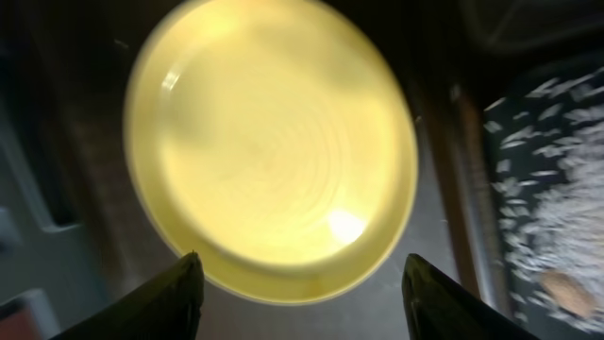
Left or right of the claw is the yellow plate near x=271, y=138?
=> Easy: left.
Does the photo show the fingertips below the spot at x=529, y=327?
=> No.
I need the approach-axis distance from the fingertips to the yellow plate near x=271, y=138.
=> Roughly 10.8 centimeters ahead of the tips.
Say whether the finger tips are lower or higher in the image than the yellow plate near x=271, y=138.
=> The finger tips are lower in the image.
